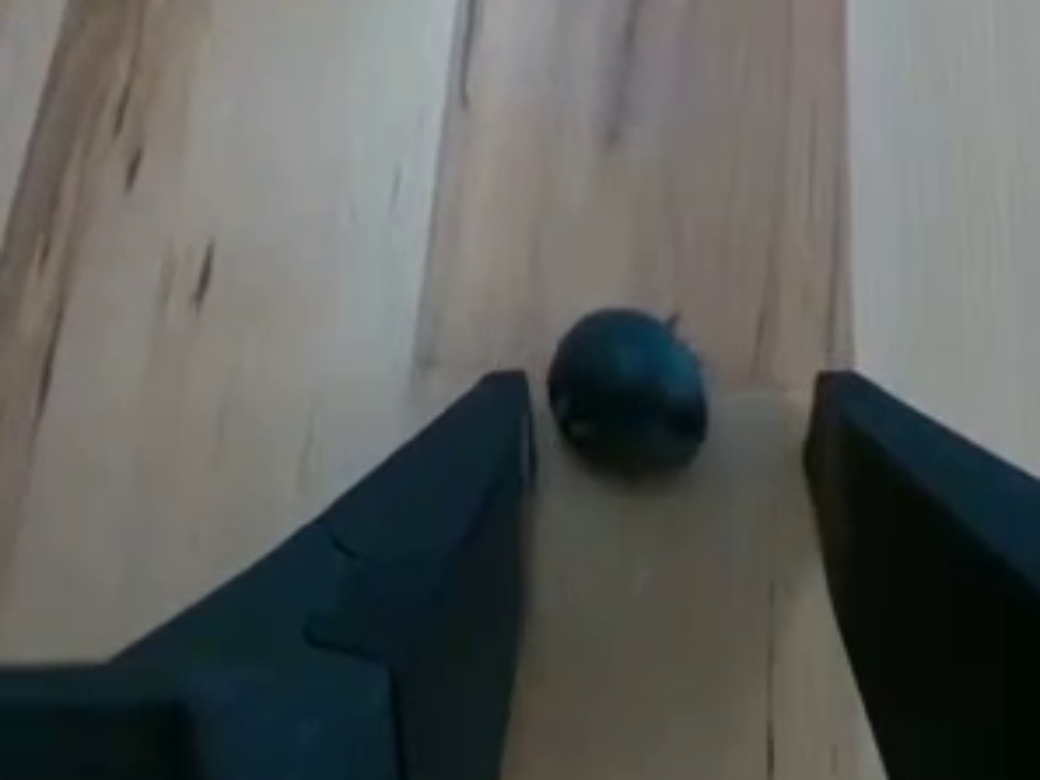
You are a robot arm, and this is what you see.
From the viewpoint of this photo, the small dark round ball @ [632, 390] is 11 cm away.
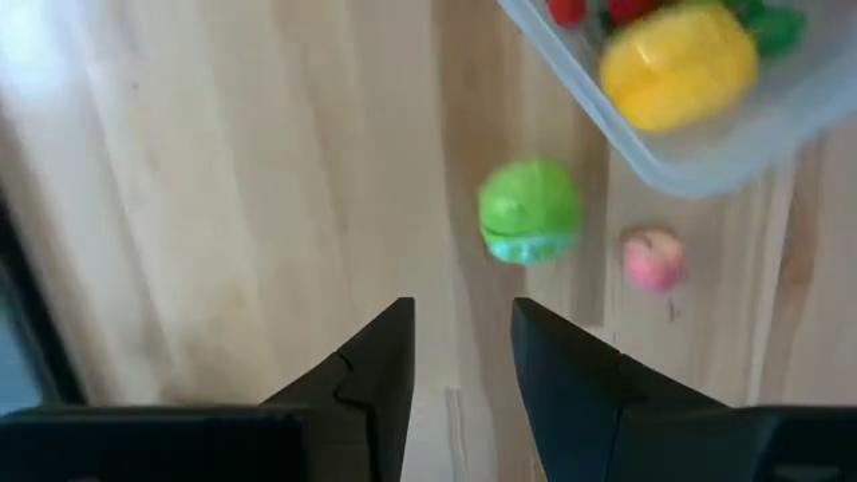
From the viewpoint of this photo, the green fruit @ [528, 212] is 20 cm away.
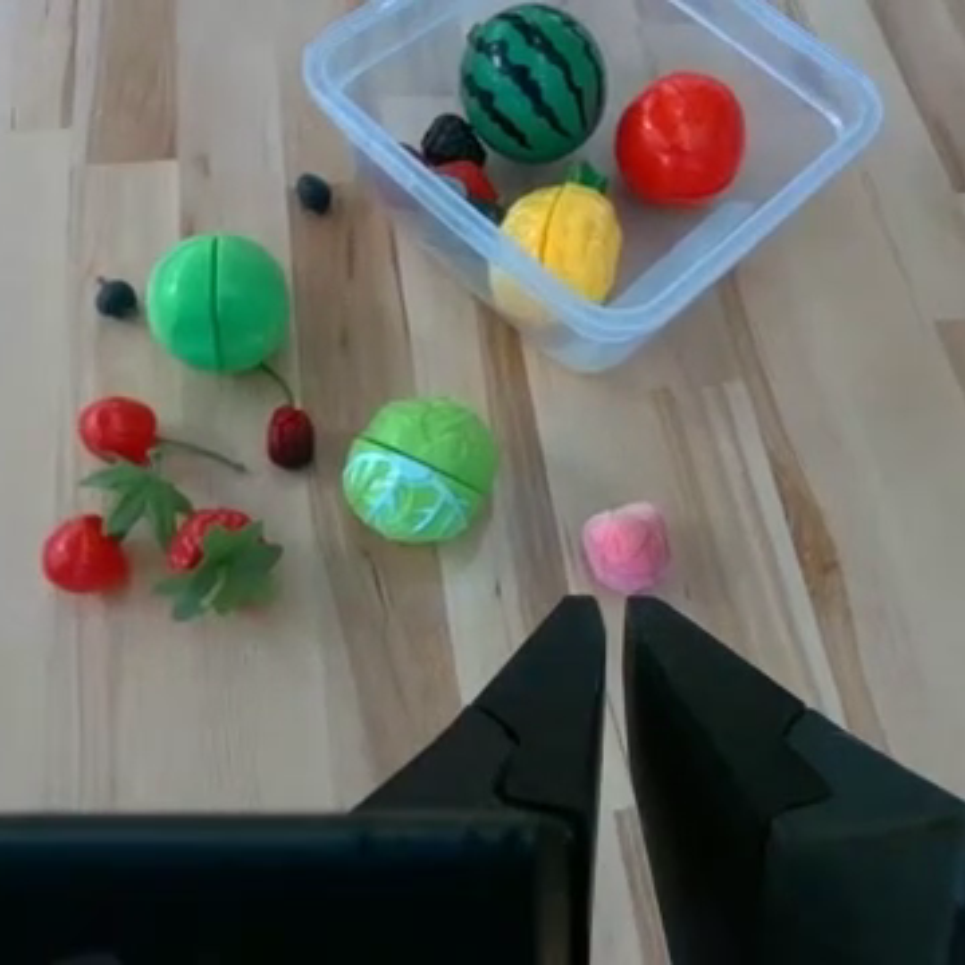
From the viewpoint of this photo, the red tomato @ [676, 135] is 35 cm away.
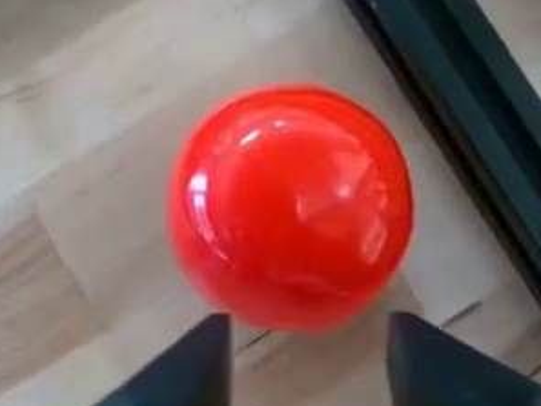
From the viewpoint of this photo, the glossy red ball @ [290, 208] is 12 cm away.
